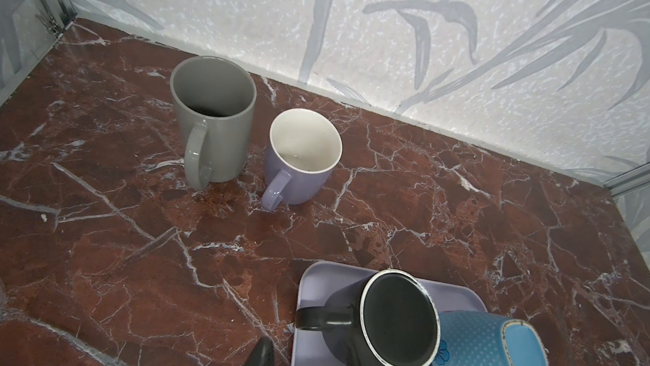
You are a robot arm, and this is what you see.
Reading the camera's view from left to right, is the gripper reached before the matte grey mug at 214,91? No
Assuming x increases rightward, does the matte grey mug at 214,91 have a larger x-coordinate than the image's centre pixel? No
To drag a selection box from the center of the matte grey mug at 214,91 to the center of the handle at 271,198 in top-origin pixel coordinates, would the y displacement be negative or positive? Positive
